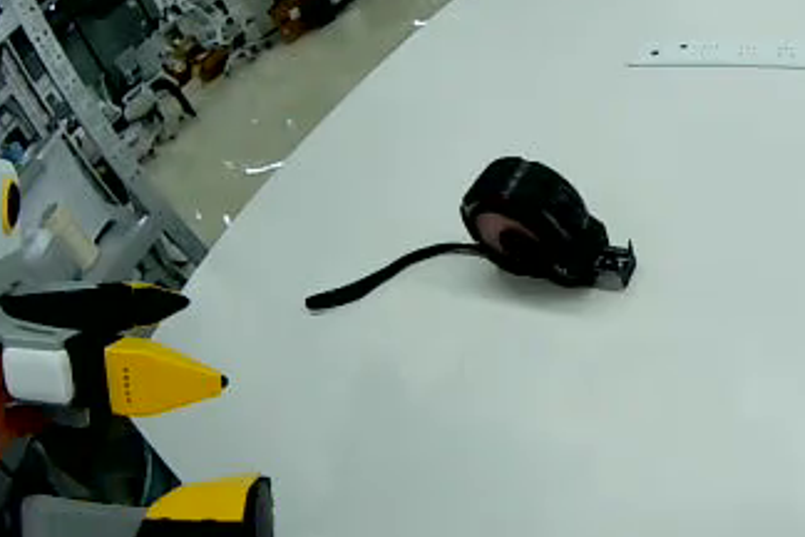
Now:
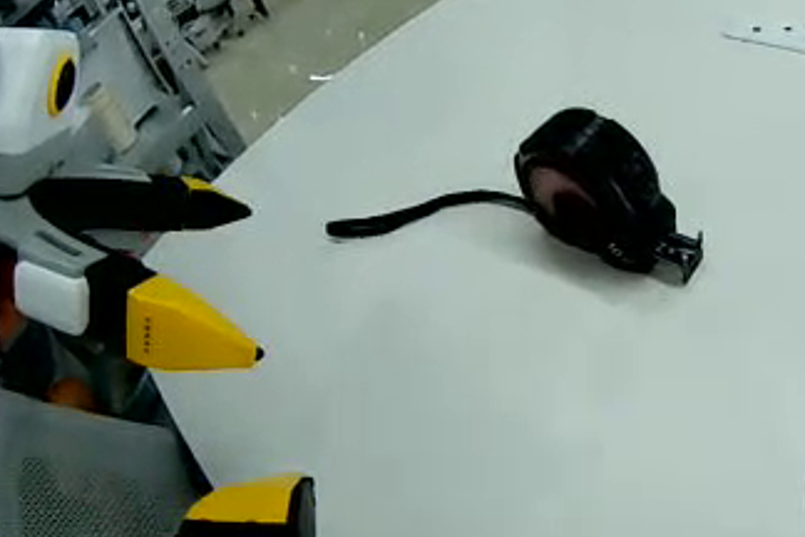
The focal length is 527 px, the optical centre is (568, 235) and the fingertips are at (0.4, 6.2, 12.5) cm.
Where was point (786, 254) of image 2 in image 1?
[711, 249]
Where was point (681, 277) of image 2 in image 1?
[621, 282]
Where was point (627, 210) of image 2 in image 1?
[563, 235]
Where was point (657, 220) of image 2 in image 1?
[591, 238]
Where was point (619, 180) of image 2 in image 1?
[552, 211]
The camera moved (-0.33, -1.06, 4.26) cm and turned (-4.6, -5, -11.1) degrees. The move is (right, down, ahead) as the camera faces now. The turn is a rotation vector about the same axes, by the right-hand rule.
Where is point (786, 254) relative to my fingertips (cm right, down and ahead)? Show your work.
Match in image 1: (711, 249)
Lens distortion: too large to triangulate
Depth by eye ≈ 29.9 cm
Right of the camera ≈ 13.1 cm
Down from the camera ≈ 1.1 cm
Offset = (right, down, depth) − fingertips = (13.1, 1.1, 29.9) − (0.4, 6.2, 12.5) = (12.7, -5.1, 17.4) cm
Between the fingers? no
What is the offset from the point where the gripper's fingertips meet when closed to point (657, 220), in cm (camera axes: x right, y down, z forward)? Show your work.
Match in image 1: (591, 238)
Lens distortion: small
With the camera's turn undone = (591, 238) rotated by (4.6, 5, 11.1) degrees = (640, 205)
Parallax in x = 640 − 657 = -17 px
Pixels from centre = 640 − 568 = 72 px
Depth = (focal length × move right − pixels from centre × move ahead) / parallax = (527 × (-0.33) − 72 × 4.26) / (-17) = (-173.91 − 306.72) / (-17) = -480.63 / (-17) = 28.3 cm
Right of the camera = (x − centre x) × depth / focal length = (657 − 568) × 28.3 / 527 = 4.8 cm
Down from the camera = (y − centre y) × depth / focal length = (220 − 235) × 28.3 / 527 = -0.8 cm
Offset = (right, down, depth) − fingertips = (4.8, -0.8, 28.3) − (0.4, 6.2, 12.5) = (4.4, -7.0, 15.8) cm
Between the fingers? no
